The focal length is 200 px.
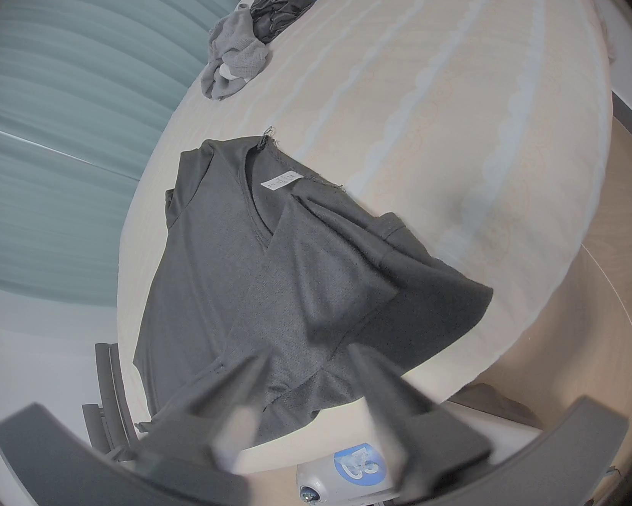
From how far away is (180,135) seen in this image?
49.5 centimetres

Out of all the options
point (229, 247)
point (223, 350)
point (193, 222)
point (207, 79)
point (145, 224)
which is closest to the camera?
point (223, 350)

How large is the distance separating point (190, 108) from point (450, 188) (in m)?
0.823

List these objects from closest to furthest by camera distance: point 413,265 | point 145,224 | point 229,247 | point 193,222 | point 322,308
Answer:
point 413,265 → point 322,308 → point 229,247 → point 193,222 → point 145,224

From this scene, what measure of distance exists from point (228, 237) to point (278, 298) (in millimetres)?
110

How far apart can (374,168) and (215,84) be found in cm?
45.0

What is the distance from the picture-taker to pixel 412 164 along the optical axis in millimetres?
118

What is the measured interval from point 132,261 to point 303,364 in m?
0.847

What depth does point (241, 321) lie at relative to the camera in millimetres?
150

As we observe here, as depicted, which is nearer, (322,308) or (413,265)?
(413,265)

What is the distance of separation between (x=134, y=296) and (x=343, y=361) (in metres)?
0.716

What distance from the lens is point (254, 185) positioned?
0.188 m

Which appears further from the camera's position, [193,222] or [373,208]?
[193,222]

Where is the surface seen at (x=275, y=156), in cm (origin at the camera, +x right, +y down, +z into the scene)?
(-4.1, -9.8, 18.6)

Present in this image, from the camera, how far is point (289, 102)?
203 millimetres

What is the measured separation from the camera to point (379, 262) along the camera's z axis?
102 mm

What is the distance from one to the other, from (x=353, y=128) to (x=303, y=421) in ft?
0.755

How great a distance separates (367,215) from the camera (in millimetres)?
116

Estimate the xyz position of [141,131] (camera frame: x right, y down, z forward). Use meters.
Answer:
(-1.248, -0.870, 0.964)

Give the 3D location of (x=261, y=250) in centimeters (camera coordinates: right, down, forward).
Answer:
(-4.8, -0.2, 17.1)

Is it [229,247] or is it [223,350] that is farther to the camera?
[229,247]

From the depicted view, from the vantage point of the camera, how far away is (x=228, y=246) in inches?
7.87

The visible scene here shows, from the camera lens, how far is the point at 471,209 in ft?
0.307
